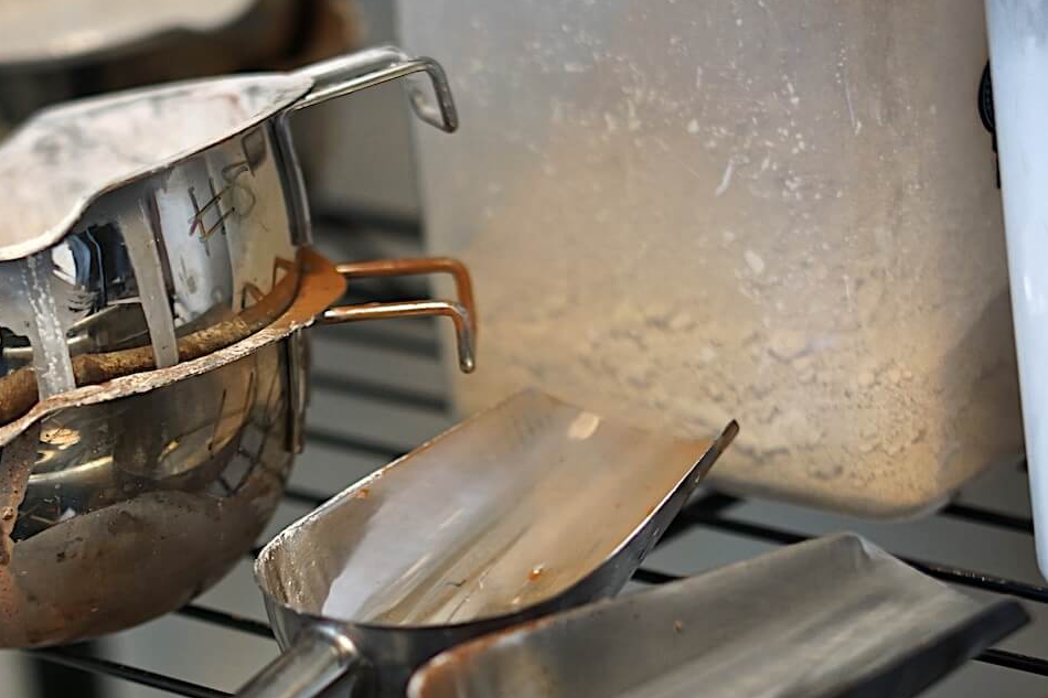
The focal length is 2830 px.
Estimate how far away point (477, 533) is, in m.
0.685
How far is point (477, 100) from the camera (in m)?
0.742
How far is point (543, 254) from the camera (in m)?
0.744
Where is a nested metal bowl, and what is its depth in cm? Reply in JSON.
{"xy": [42, 247], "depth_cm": 62.6}
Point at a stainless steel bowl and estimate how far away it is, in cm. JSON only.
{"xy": [32, 485], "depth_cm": 64.2}
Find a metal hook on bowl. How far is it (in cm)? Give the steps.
Location: (382, 73)
Edge pixels: (302, 68), (455, 96)
Size in the image = sqrt((455 - 302)**2 + (96 - 68)**2) = 156 px
True size ~ 3.8 cm
Distance from the camera = focal length * true size / size in the image = 2830 * 3.8 / 156 = 68.9 cm
